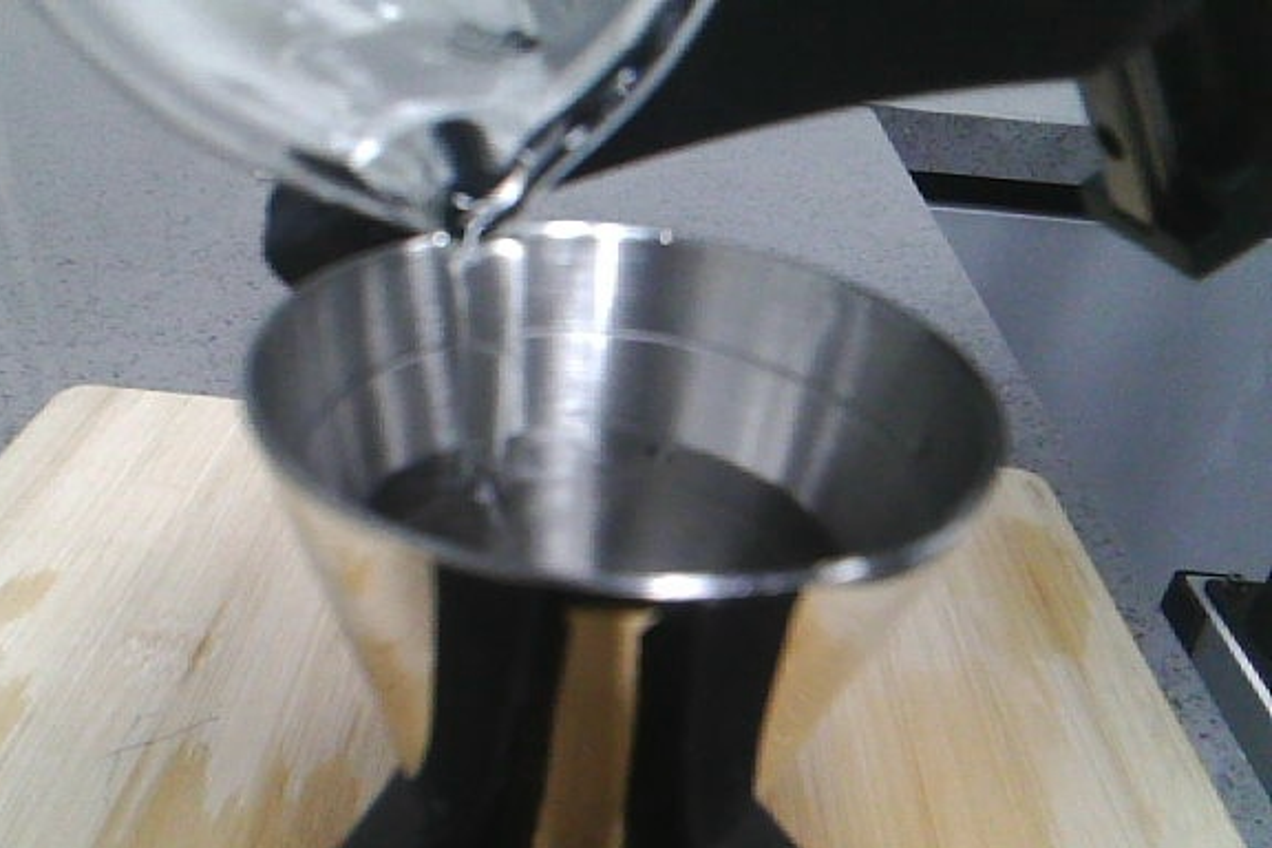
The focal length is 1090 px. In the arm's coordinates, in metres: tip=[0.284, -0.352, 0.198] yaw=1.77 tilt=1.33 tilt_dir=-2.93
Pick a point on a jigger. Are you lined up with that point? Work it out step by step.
Jigger: at (621, 520)
Spot straight below the gripper: (562, 795)
Gap right in the picture ≈ 0.004 m
Gap up in the picture ≈ -0.001 m
Picture right, in the arm's axes = (cos(yaw), sin(yaw)) = (cos(1.77), sin(1.77)) = (-0.198, 0.980)
Picture up, in the arm's axes = (-sin(yaw), cos(yaw)) = (-0.980, -0.198)
Move = gap right × picture right + gap up × picture up = 0.004 × (-0.198, 0.980) + (-0.001) × (-0.980, -0.198) = (0.000, 0.004) m
Goal = tip + move = (0.284, -0.352) + (0.000, 0.004) = (0.284, -0.348) m
Distance to move = √(0.000² + 0.004²) = 0.004 m
Lined up (within 0.02 m)? 0.004 < 0.02, so yes
